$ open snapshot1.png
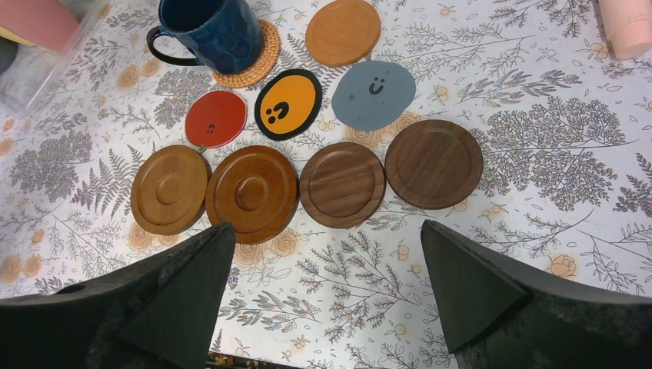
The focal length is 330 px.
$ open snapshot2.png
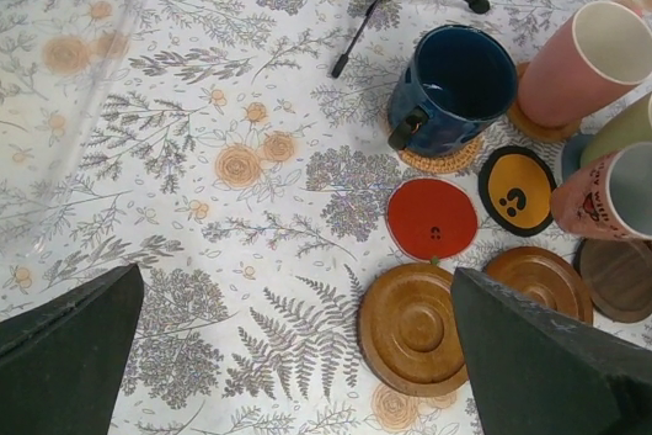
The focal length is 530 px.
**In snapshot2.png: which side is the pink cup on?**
right

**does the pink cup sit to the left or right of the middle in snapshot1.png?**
left

